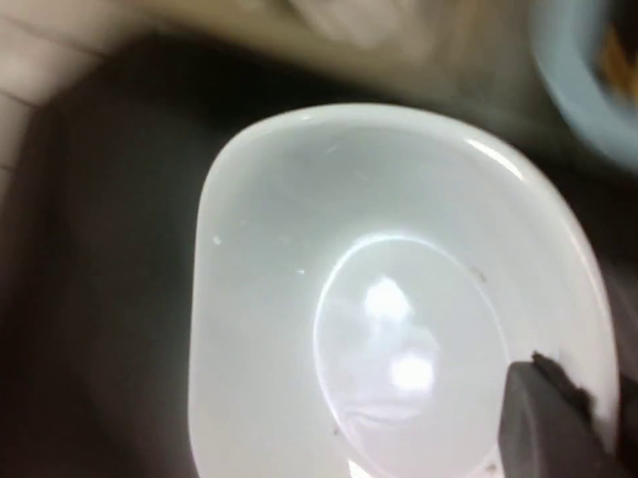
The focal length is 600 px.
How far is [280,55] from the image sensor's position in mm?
251

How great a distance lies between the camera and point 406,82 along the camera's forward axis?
0.237 metres

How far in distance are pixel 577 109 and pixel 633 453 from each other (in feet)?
0.555

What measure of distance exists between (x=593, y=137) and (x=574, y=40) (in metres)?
0.038

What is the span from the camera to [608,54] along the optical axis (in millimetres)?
225

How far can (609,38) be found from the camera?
0.226m

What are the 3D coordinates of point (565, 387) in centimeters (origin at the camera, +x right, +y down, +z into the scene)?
(4.1, 2.5, 10.0)

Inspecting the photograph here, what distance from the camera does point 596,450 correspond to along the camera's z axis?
0.081 metres

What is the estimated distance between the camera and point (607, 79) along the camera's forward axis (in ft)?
0.735

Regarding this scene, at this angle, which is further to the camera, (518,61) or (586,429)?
(518,61)

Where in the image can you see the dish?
[366,279]

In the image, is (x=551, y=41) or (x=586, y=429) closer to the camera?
(x=586, y=429)

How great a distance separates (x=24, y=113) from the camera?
0.932ft

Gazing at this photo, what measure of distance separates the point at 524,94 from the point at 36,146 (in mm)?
216

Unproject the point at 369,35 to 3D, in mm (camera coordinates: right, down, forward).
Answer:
(20, -83, 246)

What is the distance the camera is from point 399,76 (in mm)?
237
